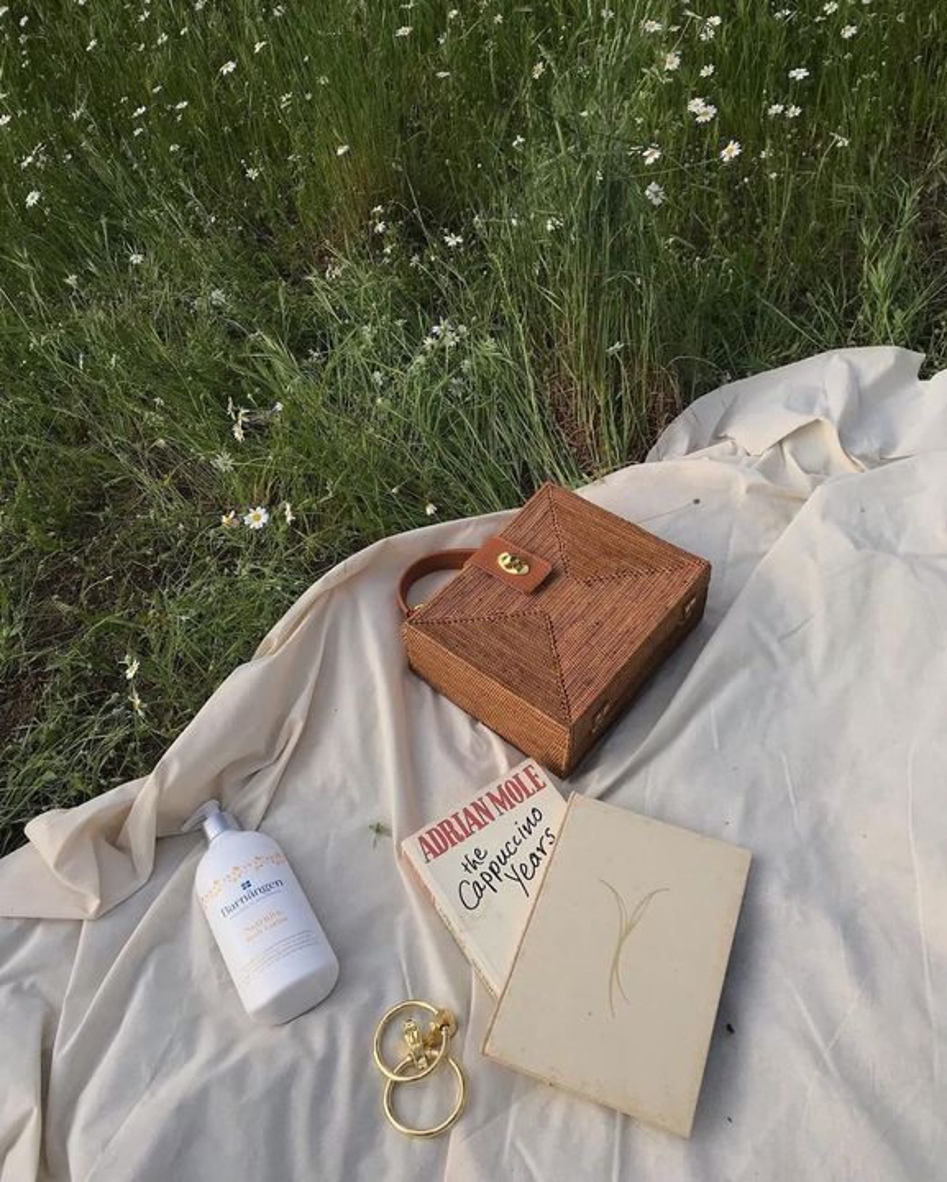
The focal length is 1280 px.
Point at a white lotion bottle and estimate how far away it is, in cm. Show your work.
Location: (261, 920)
Opposite edges: (207, 801), (302, 1012)
Size in the image = √((302 - 207)² + (1012 - 801)²) = 231 px
Physical size ≈ 16.8 cm
Distance from the camera = focal length × physical size / size in the image = 1280 × 16.8 / 231 = 93.1 cm
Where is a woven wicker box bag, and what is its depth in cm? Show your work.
Location: (553, 623)
Opposite edges: (422, 675), (701, 560)
Size in the image = √((701 - 422)² + (675 - 560)²) = 302 px
Physical size ≈ 24.7 cm
Distance from the camera = focal length × physical size / size in the image = 1280 × 24.7 / 302 = 104.7 cm
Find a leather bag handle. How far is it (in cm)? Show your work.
Location: (429, 570)
Opposite edges: (398, 595), (475, 550)
Size in the image = √((475 - 398)² + (595 - 550)²) = 89 px
Physical size ≈ 8.2 cm
Distance from the camera = focal length × physical size / size in the image = 1280 × 8.2 / 89 = 117.9 cm
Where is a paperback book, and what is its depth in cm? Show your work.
Location: (489, 864)
Opposite edges: (465, 954), (526, 760)
Size in the image = √((526 - 465)² + (954 - 760)²) = 203 px
Physical size ≈ 15.4 cm
Distance from the camera = focal length × physical size / size in the image = 1280 × 15.4 / 203 = 97.1 cm
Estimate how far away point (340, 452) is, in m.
1.282
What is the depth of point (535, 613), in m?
1.052
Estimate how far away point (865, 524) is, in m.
1.107
